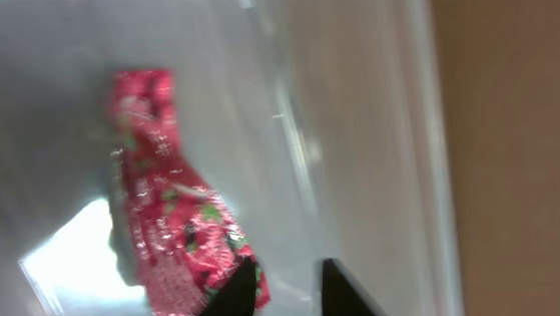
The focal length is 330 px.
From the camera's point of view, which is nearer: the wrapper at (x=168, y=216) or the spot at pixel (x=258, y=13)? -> It's the wrapper at (x=168, y=216).
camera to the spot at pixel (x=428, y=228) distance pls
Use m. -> 0.388 m from the camera.
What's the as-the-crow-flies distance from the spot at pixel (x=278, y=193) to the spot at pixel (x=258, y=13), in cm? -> Roughly 12.5 cm.
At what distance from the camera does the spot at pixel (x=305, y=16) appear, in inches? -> 9.6 in from the camera.
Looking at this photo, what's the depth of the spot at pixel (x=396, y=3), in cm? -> I'd say 32.1 cm.
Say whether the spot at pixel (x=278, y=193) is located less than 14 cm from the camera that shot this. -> no
